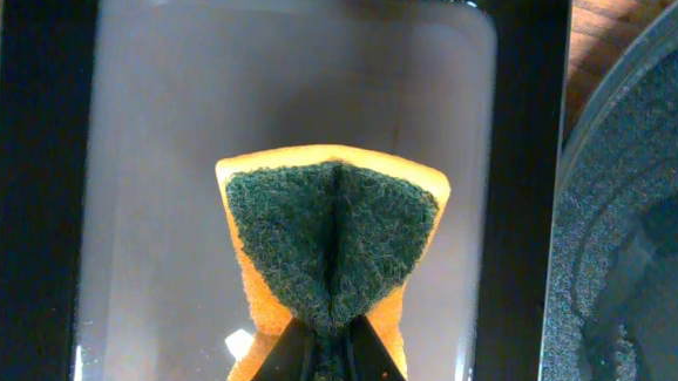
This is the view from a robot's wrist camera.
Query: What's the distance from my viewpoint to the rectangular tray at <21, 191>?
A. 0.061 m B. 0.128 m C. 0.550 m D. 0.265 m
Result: B.
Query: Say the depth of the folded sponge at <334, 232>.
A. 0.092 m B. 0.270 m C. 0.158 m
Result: A.
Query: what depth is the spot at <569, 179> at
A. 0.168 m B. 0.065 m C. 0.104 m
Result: A.
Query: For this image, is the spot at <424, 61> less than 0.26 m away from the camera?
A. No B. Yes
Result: B.
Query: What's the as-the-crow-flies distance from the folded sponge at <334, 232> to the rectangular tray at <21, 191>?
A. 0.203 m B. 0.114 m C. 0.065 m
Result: B.
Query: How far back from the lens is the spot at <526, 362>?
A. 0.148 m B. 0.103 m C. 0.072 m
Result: A.
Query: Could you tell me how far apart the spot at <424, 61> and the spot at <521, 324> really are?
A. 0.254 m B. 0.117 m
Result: B.
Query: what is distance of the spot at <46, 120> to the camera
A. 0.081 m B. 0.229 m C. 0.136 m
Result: C.
